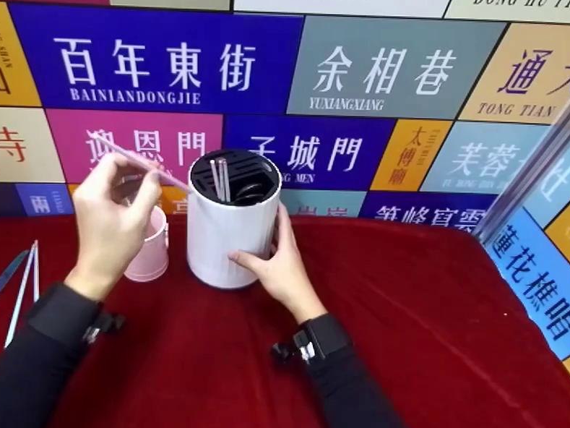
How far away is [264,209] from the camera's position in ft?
1.896

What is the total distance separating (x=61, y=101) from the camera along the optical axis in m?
0.587

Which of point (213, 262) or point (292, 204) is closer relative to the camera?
point (213, 262)

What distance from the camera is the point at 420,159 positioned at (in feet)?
2.603

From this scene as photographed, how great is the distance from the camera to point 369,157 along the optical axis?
2.544 feet

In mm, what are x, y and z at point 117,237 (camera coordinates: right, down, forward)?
(-179, 26, 387)

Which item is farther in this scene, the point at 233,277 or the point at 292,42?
the point at 233,277

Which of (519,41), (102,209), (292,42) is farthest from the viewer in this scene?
(519,41)

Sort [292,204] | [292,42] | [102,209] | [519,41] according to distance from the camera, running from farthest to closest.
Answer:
[292,204]
[519,41]
[292,42]
[102,209]

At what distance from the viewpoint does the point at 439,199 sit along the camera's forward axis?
34.88 inches

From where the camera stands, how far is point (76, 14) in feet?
1.621

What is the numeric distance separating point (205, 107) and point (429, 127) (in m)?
0.410

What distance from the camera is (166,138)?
672 millimetres

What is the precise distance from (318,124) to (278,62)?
14.8 centimetres

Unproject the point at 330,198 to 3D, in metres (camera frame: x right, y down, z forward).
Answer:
(0.093, -0.033, 0.838)

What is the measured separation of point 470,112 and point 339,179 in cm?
24.9

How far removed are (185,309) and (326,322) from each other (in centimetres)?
24.9

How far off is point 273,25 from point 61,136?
16.24 inches

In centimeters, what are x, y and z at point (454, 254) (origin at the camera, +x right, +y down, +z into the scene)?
(34.0, 8.2, 84.6)

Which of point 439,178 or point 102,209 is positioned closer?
point 102,209

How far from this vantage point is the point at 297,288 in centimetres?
58.3

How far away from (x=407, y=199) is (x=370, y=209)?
0.259 feet

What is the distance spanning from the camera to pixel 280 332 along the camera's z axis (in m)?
0.647
